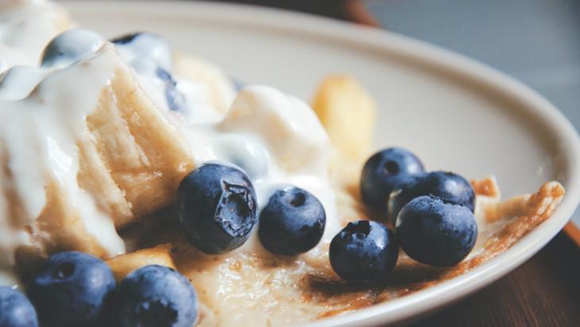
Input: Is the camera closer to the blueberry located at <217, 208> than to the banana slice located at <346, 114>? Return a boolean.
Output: true
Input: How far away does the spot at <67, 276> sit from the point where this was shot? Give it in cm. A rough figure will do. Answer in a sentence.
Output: The distance from the camera to the spot at <67, 276> is 17 cm.
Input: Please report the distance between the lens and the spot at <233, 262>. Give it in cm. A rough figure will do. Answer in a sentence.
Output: The distance between the lens and the spot at <233, 262> is 19 cm.
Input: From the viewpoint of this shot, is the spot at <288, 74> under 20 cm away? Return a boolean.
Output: false
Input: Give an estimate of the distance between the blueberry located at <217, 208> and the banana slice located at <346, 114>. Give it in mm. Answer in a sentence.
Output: The direct distance between the blueberry located at <217, 208> and the banana slice located at <346, 114> works out to 75 mm.
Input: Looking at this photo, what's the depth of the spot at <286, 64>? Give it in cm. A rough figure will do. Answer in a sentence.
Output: The spot at <286, 64> appears at a camera distance of 29 cm.
